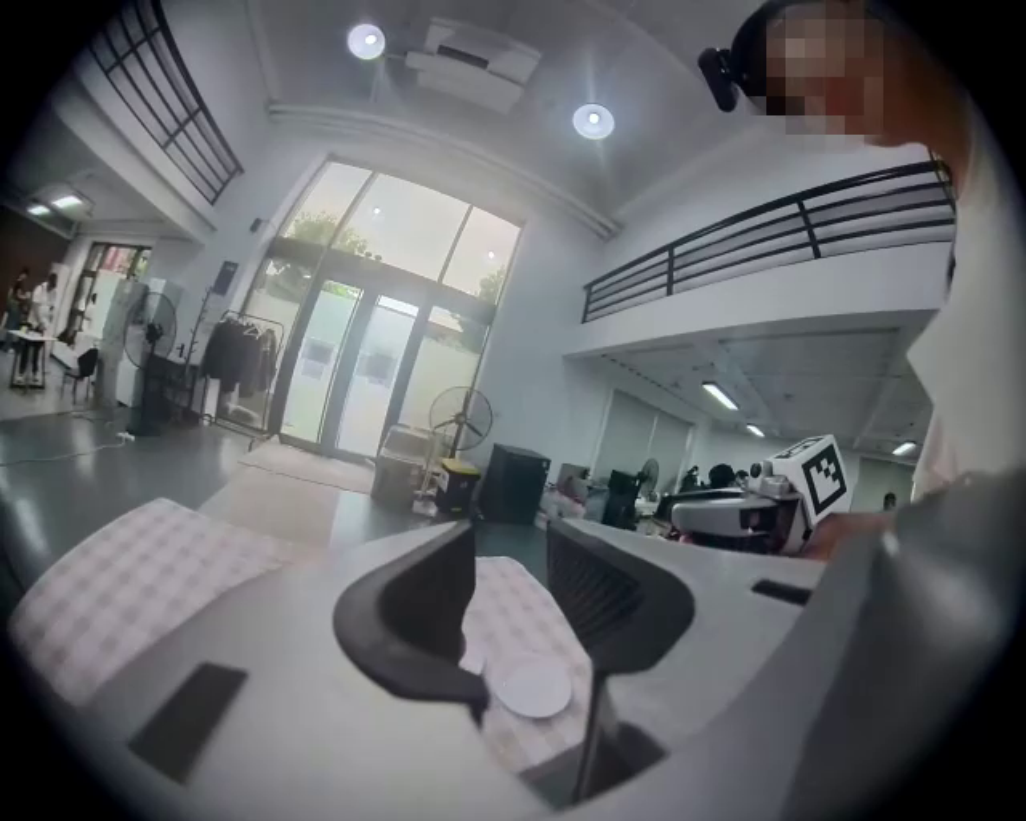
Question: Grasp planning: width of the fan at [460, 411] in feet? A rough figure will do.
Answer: 3 ft.

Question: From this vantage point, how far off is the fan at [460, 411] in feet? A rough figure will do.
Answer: 10 ft.

